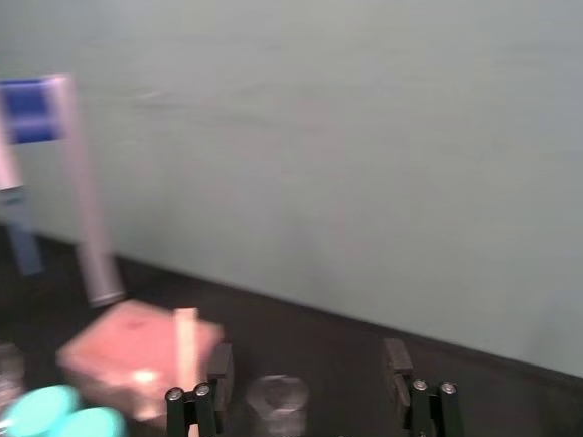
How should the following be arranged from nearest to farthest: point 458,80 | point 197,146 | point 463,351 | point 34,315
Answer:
point 463,351, point 34,315, point 458,80, point 197,146

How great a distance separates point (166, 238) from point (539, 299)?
781 mm

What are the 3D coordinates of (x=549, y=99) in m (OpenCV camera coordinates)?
(0.360, -0.167, 0.554)

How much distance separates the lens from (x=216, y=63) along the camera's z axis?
28.36 inches

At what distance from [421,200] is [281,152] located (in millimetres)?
266

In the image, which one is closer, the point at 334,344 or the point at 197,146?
the point at 334,344

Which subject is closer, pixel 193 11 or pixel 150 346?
pixel 150 346

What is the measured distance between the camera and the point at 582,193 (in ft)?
1.919

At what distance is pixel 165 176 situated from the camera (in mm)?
876

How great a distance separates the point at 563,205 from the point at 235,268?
0.638m

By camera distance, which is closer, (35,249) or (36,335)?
(36,335)

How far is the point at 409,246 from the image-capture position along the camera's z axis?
0.722 m

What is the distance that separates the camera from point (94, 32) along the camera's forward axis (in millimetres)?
790

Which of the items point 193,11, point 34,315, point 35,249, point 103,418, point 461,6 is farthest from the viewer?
point 193,11

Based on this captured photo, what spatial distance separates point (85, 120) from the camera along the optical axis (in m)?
0.898

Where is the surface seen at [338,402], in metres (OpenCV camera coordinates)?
(0.045, 0.176, 0.380)

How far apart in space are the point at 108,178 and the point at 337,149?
22.87 inches

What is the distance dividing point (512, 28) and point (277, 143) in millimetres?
402

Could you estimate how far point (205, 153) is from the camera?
809 millimetres

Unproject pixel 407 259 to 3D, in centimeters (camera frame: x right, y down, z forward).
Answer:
(21.3, 7.5, 73.6)

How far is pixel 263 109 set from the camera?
72.2cm

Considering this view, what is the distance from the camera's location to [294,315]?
1.611 feet

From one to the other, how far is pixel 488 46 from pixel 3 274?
76.5 cm
